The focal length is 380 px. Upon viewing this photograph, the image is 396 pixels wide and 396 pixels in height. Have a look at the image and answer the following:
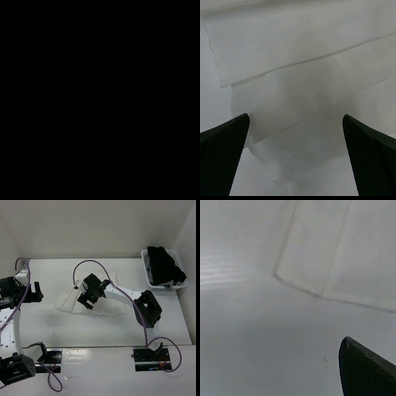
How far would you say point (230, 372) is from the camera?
34.9 centimetres

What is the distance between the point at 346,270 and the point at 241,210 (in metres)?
0.117

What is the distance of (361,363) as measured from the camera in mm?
123

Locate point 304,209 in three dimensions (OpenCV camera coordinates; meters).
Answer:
(0.005, -0.085, 0.367)

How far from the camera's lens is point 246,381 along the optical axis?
0.353 metres

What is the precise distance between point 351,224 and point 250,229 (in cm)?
10.0

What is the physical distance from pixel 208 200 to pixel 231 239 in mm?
43

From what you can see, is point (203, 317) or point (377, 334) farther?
point (377, 334)

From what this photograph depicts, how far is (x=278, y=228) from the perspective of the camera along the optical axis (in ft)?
1.186

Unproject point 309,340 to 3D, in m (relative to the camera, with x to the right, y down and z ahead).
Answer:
(0.010, 0.041, 0.368)

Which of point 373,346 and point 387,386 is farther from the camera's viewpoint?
point 373,346

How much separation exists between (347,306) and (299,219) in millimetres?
98

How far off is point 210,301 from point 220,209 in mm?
87

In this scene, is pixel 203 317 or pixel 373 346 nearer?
pixel 203 317

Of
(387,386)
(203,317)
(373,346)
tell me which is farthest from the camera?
(373,346)

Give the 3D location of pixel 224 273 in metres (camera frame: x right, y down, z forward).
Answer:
(-0.070, -0.023, 0.349)

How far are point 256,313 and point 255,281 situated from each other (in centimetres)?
3.1

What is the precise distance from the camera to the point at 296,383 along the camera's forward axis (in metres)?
0.365

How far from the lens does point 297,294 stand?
0.365m

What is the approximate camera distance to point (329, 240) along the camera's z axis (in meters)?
0.373

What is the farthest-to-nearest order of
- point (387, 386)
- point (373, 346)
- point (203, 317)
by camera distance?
point (373, 346) → point (203, 317) → point (387, 386)

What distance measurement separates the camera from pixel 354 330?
1.241 feet

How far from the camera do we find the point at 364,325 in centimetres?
38.1
